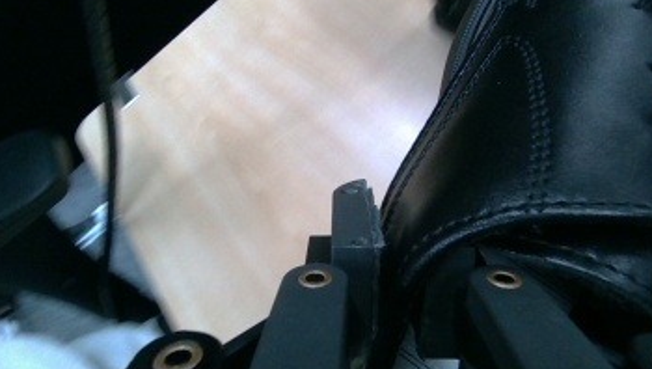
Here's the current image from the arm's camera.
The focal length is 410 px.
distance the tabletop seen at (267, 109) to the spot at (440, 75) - 16.8 cm
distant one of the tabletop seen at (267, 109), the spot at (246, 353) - The tabletop seen at (267, 109)
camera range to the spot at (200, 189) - 39.3 cm
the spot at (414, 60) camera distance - 36.5 cm
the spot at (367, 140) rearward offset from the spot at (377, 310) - 26.2 cm
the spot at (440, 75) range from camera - 34.8 cm
